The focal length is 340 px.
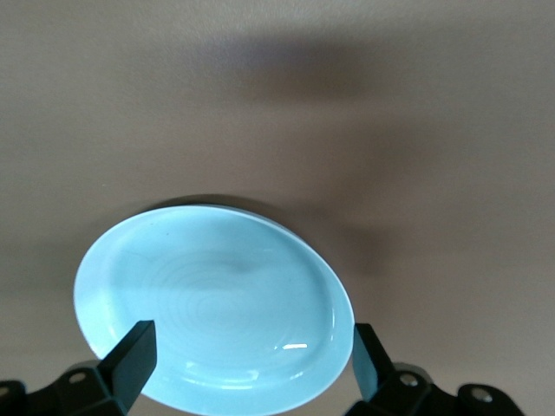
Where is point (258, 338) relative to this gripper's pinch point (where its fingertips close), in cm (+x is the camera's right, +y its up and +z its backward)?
(-0.5, -3.5, -8.2)

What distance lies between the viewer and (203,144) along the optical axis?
0.19 meters

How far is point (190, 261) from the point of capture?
220mm

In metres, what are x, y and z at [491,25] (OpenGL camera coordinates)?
(0.097, 0.085, -0.153)

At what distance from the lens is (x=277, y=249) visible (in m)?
0.21

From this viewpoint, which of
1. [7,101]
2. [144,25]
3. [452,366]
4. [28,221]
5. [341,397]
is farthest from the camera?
[341,397]

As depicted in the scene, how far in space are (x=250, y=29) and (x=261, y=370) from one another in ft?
0.77

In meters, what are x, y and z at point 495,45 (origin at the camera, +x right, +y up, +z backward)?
(0.101, 0.077, -0.156)

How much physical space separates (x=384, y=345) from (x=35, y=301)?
26.1 centimetres

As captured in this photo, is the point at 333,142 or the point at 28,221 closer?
the point at 333,142

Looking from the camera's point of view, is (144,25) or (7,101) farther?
(7,101)

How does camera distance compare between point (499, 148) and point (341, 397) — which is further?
point (341, 397)

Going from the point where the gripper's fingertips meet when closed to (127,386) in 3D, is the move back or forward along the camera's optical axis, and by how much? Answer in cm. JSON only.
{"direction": "back", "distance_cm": 4.2}

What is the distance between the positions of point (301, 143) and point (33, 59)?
14.6 cm

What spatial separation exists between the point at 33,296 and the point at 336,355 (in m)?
0.23

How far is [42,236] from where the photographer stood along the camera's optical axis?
0.22 m

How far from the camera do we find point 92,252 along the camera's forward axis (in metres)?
0.21

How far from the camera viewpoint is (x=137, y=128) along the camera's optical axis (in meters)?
0.18

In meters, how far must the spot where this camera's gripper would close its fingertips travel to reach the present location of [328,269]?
0.06

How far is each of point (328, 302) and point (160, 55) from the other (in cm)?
17.4

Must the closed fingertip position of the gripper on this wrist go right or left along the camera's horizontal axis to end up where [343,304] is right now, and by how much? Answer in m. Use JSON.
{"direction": "right", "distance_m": 0.051}

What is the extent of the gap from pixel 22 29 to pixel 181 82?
0.266 feet

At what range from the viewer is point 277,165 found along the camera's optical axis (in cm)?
18.9

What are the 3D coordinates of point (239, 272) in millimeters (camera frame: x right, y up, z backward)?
(-26, -42, -221)

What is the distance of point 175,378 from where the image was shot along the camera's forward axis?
10.51 inches

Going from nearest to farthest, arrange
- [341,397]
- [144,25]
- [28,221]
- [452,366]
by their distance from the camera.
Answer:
1. [144,25]
2. [28,221]
3. [452,366]
4. [341,397]

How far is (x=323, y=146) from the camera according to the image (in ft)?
0.60
